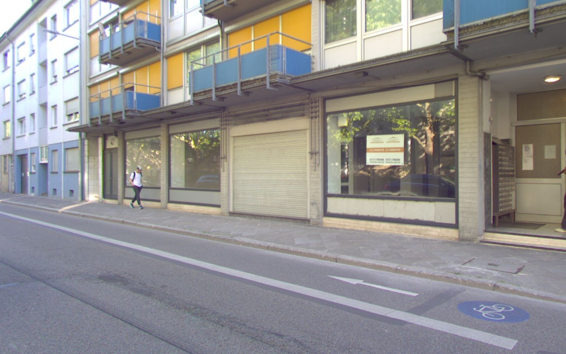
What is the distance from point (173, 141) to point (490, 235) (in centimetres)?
1233

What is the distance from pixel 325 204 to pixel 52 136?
2243 centimetres

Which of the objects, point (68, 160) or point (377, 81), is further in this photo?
point (68, 160)

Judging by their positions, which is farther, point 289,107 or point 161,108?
point 161,108

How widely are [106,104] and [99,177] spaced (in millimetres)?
6874

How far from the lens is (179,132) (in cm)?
1540

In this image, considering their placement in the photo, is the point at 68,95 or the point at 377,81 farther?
the point at 68,95

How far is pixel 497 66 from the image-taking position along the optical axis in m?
7.36

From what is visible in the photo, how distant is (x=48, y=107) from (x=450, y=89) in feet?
86.7

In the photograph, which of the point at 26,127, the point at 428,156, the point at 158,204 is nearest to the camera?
the point at 158,204

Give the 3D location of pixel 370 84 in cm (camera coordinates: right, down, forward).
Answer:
(211, -216, 927)

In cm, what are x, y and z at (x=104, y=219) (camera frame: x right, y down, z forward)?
(-630, 146, 1432)

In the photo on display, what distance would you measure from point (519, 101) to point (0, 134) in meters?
40.6

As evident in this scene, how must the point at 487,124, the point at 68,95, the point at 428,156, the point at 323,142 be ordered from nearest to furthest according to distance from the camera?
the point at 487,124
the point at 323,142
the point at 428,156
the point at 68,95

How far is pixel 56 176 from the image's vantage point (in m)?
25.2

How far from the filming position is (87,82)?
2164 cm

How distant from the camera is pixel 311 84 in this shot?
9637mm

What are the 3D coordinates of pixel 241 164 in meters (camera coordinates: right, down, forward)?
(-1.33, -0.39, 12.79)

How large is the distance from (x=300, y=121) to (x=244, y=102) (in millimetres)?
2307

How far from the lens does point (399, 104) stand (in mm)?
8811

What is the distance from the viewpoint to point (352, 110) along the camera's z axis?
976cm

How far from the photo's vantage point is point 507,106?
363 inches

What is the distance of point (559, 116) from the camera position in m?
8.63
